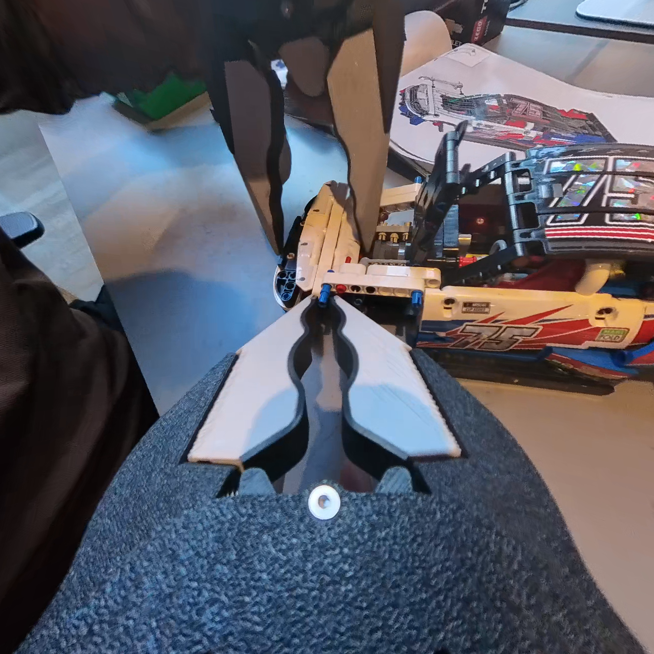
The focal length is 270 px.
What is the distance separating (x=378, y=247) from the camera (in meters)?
0.180

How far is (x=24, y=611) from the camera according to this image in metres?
0.180

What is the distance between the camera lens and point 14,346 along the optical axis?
0.198 m

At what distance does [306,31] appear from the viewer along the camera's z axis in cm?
13.1

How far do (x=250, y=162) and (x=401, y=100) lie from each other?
0.217 m

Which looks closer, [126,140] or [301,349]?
[301,349]

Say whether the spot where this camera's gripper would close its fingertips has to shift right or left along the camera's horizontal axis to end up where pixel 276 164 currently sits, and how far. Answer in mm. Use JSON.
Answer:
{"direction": "left", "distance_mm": 31}

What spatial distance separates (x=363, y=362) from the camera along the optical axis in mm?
92

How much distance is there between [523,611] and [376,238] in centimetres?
17.7

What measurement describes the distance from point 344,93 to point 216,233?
0.179 meters

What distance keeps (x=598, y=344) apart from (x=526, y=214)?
6.9 cm

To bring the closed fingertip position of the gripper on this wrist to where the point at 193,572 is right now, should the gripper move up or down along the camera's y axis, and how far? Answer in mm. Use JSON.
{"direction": "down", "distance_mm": 52}

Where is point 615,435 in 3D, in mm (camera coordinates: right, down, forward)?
(144, 54, 136)

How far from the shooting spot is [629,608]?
0.109m

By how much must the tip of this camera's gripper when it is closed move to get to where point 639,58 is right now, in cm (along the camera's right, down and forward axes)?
(31.5, -25.7, 12.3)

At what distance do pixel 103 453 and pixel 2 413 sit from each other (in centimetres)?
7.2

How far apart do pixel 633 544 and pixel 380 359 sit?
0.465ft

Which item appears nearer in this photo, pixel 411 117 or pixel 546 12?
pixel 411 117

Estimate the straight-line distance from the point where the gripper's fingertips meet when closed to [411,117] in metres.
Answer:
0.238

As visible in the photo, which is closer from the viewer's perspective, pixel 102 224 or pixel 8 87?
pixel 8 87

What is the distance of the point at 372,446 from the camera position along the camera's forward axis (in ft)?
0.223

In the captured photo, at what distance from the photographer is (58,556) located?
0.192 meters

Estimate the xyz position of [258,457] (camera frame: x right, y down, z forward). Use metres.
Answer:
(-0.016, 0.030, 0.064)

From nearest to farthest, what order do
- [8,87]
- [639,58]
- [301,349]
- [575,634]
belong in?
[575,634] → [301,349] → [8,87] → [639,58]

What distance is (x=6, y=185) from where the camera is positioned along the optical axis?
2.050 meters

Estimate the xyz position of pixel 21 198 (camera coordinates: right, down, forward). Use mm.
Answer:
(-2116, -894, 1903)

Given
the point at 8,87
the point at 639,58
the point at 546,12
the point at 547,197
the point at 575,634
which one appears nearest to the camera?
the point at 575,634
